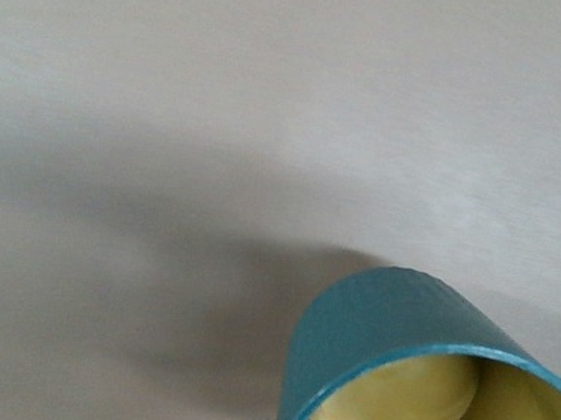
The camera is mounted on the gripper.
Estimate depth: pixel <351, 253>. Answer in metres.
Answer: 0.267 metres
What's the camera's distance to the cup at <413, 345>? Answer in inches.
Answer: 4.9 inches
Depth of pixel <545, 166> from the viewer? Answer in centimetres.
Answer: 25.7 centimetres
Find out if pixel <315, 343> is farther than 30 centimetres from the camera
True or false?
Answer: false
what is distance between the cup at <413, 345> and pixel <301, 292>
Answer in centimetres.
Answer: 14.7 centimetres
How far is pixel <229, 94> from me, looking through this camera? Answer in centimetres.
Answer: 27.0 centimetres
